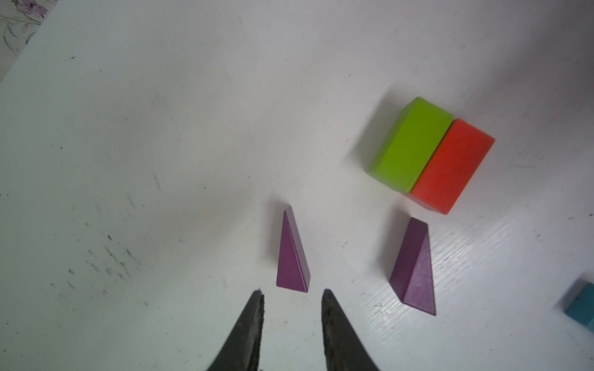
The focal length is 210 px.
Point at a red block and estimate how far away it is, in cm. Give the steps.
Location: (465, 146)
Endpoints: (433, 154), (470, 177)
Size in pixels = √((470 − 433)² + (177 − 154)²) = 44 px
Actual size ≈ 2.9 cm
Depth = focal length × actual size ÷ size in pixels = 210 × 2.9 ÷ 44 = 13.8 cm
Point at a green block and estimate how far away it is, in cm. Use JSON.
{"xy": [423, 121], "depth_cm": 15.0}
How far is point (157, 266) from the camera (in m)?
0.217
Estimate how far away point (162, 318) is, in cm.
21.6
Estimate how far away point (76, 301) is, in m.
0.233
